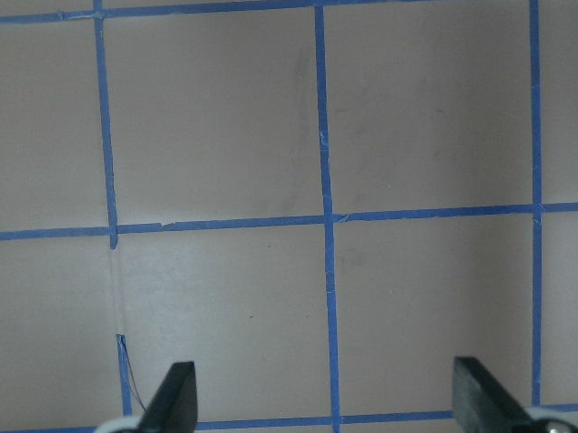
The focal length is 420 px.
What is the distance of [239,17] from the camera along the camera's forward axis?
0.464m

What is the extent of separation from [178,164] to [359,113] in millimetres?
210

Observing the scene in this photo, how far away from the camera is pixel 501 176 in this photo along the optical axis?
48.0 centimetres

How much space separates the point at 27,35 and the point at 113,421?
17.86 inches

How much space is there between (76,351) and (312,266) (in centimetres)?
29.5

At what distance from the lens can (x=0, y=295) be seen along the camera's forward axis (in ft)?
1.597

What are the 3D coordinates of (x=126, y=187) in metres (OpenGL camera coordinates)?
(-0.185, 0.032, -0.479)

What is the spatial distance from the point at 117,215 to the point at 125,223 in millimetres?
12

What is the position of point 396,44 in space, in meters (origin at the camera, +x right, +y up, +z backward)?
(0.119, 0.191, -0.467)

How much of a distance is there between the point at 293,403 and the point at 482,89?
0.423 m

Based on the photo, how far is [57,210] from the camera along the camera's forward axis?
0.480 meters

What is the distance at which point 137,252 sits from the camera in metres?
0.485

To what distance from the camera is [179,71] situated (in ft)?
1.537

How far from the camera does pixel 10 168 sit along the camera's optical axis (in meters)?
0.476

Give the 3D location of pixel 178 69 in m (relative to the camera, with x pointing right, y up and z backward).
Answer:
(-0.122, 0.163, -0.468)

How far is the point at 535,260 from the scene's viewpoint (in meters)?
0.488

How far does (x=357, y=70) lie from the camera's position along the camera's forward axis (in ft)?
1.539

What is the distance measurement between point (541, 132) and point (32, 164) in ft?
1.889
